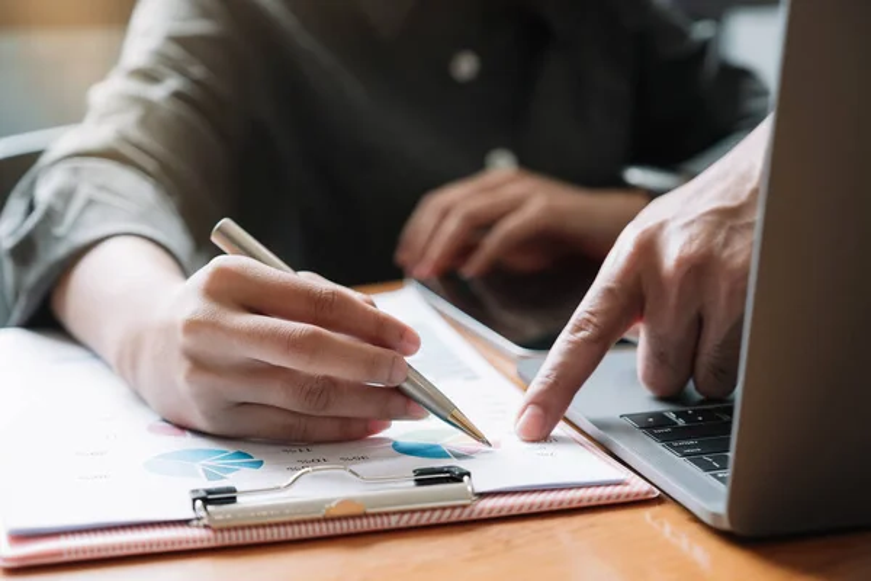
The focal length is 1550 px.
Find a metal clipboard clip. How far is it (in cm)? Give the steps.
Location: (333, 506)
Edge pixels: (193, 509), (472, 488)
Size in the image = √((472 − 193)² + (509 − 488)²) = 280 px
Actual size ≈ 10.6 cm
Distance from the camera = focal length × actual size ÷ size in the image = 1550 × 10.6 ÷ 280 = 58.7 cm
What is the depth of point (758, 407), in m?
0.553
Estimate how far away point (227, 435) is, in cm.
66.1
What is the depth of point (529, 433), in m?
0.661
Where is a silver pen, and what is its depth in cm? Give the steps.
Location: (410, 387)
Edge pixels: (218, 224), (491, 445)
Size in the image = √((491 − 218)² + (445 − 224)²) = 351 px
Actual size ≈ 14.8 cm
Distance from the camera = focal length × actual size ÷ size in the image = 1550 × 14.8 ÷ 351 = 65.4 cm
